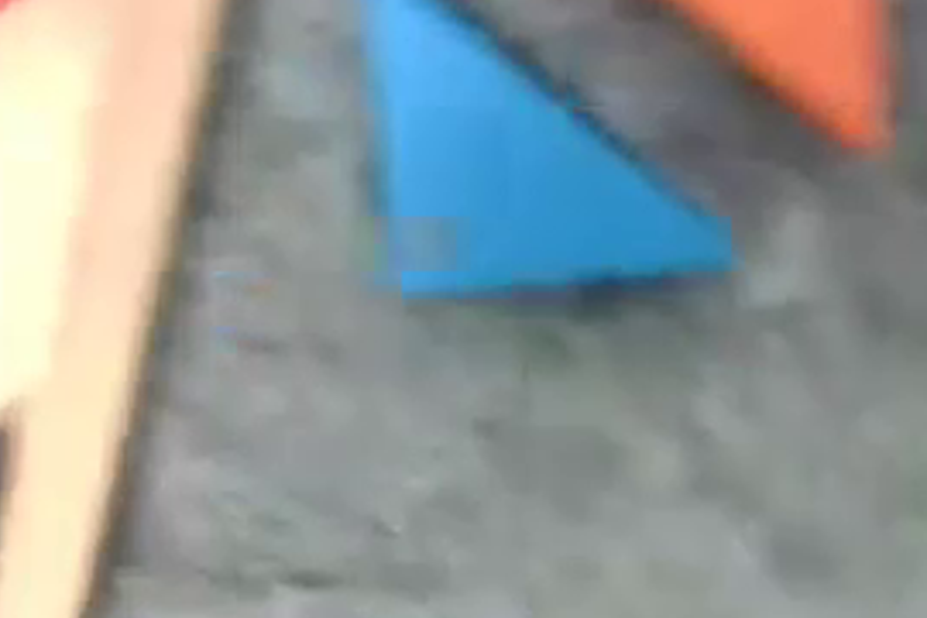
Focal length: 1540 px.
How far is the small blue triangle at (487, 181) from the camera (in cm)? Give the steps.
True size: about 2.4 cm
Opposite edges: (402, 285), (557, 97)
Size in the image = sqrt((557 - 402)^2 + (285 - 97)^2) = 244 px
Distance from the camera = focal length * true size / size in the image = 1540 * 2.4 / 244 = 15.1 cm
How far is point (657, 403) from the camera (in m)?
0.17
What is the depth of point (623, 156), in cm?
15.3
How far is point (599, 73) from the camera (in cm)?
15.6
